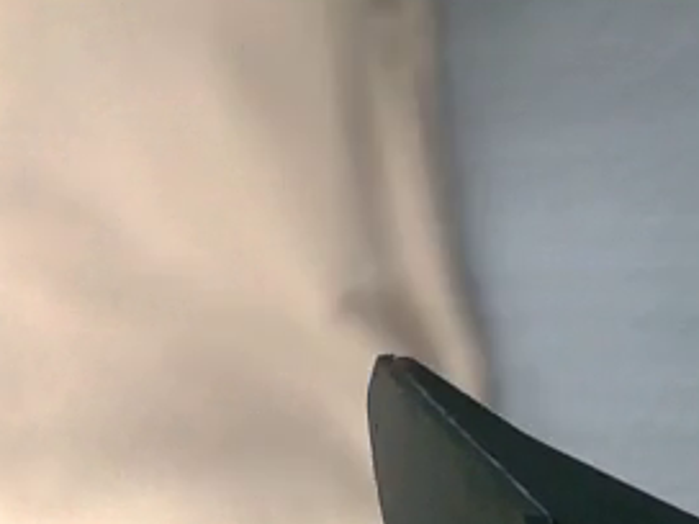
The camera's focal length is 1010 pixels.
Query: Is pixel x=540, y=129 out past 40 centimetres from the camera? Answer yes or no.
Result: No
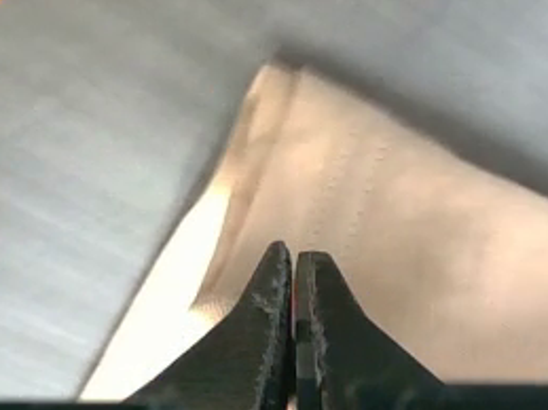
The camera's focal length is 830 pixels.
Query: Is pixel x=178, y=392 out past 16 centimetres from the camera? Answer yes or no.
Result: No
